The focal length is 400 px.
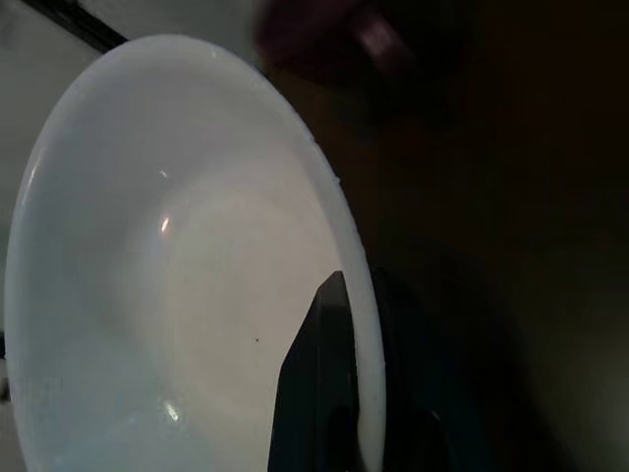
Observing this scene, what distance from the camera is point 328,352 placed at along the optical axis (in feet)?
0.225

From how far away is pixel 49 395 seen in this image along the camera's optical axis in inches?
5.74

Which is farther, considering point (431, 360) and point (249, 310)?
point (249, 310)

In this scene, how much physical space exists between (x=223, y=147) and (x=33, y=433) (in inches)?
4.80

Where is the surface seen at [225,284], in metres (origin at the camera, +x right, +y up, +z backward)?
(-0.030, -0.017, -0.134)

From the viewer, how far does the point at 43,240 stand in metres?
0.146

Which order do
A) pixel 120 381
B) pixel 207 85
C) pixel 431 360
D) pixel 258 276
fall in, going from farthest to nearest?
pixel 120 381, pixel 258 276, pixel 207 85, pixel 431 360

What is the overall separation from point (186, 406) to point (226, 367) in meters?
0.027

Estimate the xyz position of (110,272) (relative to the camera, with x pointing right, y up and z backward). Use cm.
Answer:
(-7.9, -1.5, -15.5)

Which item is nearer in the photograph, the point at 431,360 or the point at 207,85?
the point at 431,360

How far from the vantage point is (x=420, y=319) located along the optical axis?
74 mm

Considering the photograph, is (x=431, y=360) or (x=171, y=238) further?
(x=171, y=238)

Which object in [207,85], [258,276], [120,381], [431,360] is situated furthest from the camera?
[120,381]

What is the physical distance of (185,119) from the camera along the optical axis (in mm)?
114

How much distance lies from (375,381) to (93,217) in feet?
0.419

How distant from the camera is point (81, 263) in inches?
6.01

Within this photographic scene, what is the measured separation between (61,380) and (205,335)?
0.194 feet

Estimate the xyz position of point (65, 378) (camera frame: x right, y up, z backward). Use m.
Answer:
(-0.093, -0.054, -0.149)

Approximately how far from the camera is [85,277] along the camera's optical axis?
0.154m

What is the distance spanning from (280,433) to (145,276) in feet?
0.365

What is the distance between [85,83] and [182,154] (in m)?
0.032

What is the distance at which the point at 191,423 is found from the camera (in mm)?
143

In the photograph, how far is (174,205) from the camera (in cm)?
14.4
